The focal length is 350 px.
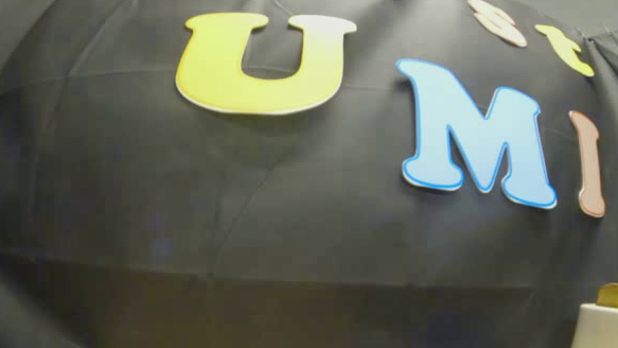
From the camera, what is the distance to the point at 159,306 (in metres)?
0.48

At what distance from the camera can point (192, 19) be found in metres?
0.68

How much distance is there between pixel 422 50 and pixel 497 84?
0.649 ft

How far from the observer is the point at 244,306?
0.50m

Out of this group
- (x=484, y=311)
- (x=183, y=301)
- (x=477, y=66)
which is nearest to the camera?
(x=183, y=301)

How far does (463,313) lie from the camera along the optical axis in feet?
1.73

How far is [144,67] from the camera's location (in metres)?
0.61

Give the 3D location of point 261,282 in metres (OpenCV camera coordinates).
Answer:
(-0.077, 0.195, 0.511)

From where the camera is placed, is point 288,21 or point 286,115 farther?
point 288,21

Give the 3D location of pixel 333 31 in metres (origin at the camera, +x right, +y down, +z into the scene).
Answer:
(0.056, -0.370, 0.701)

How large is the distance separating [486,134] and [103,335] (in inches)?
34.28

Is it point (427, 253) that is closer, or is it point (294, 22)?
point (427, 253)

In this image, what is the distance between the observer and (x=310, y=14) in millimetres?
724

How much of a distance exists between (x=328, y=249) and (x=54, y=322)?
533 millimetres

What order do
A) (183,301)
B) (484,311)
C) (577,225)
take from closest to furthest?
(183,301) → (484,311) → (577,225)

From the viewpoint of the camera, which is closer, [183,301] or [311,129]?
[183,301]

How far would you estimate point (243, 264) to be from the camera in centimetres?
51.6

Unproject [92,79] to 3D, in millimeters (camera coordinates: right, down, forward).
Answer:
(-438, -265, 594)

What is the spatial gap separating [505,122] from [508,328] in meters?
0.49

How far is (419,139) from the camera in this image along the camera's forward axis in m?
0.62

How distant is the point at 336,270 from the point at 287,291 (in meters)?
0.09

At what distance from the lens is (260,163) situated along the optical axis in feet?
1.88

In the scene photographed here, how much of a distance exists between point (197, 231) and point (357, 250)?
26.7 centimetres
